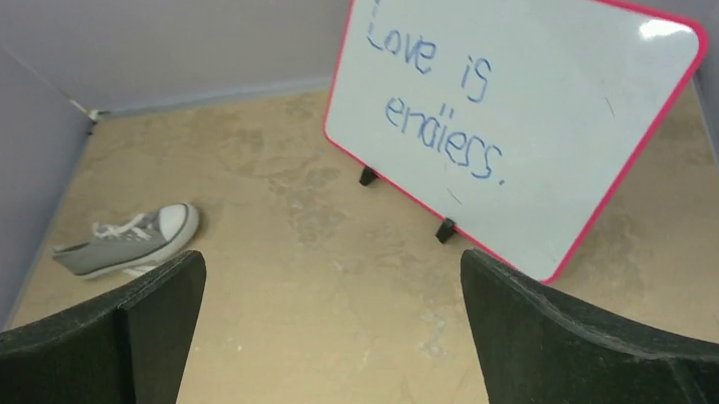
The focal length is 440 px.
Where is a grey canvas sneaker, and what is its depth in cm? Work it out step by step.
Position in the image: (137, 243)
Edges: (55, 260), (197, 226)
Size in the image = √((197 - 55)² + (260 - 226)²) = 146 px
Actual size ≈ 25.2 cm
Depth = focal length · actual size / size in the image = 440 · 25.2 / 146 = 75.9 cm
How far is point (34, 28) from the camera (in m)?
0.81
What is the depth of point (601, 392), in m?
0.07
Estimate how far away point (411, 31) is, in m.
0.56
